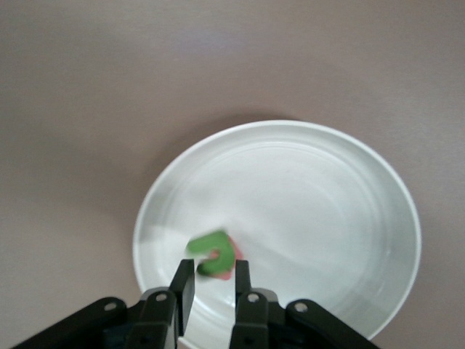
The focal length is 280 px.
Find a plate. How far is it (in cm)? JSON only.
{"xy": [320, 216], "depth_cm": 20.6}
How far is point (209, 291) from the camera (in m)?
0.228
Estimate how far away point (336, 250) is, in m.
0.213
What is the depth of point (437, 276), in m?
0.223
